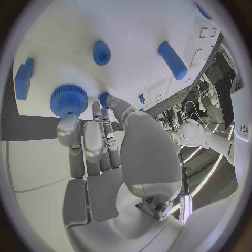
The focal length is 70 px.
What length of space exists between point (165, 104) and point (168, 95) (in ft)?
0.569

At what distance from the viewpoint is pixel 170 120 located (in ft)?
2.422

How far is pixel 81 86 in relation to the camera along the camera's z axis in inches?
3.39

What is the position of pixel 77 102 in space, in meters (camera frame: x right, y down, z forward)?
(-0.068, -0.027, 0.089)

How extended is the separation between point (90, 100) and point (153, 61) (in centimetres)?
12.0

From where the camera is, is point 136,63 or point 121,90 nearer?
point 136,63

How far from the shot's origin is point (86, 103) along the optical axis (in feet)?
0.345

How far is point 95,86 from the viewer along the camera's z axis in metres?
0.098

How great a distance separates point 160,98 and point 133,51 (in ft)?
0.724

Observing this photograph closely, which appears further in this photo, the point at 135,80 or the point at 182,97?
the point at 182,97

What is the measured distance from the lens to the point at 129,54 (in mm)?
68

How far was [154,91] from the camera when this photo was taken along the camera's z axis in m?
0.178

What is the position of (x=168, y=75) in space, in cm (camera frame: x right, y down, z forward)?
(10.6, -9.6, 13.6)

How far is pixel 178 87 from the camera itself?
21.0 centimetres

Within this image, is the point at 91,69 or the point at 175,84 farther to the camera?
the point at 175,84

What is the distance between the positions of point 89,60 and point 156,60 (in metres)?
0.089

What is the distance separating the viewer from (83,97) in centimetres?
9.2
